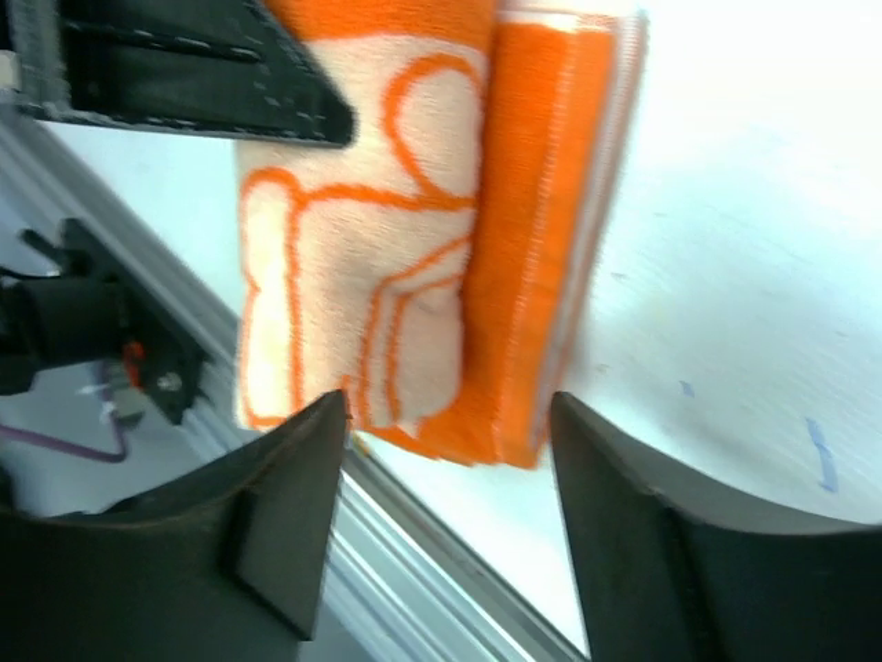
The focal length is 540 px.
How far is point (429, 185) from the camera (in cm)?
17.1
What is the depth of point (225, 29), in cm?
15.3
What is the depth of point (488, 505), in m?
0.253
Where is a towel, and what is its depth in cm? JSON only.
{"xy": [356, 233], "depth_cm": 16.8}
